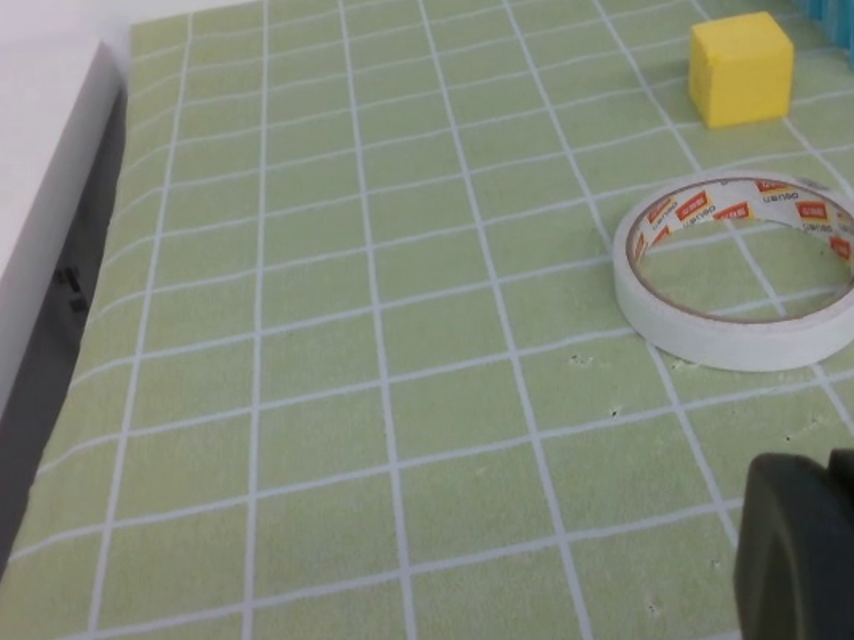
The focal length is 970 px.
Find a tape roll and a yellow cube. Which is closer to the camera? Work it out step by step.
Tape roll: at (707, 339), depth ≈ 33.7 cm
Yellow cube: at (739, 55), depth ≈ 43.4 cm
Depths: 33.7 < 43.4
Closer to the camera: tape roll
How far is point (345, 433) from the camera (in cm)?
34.8
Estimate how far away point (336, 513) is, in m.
0.32
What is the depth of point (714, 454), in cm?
31.5
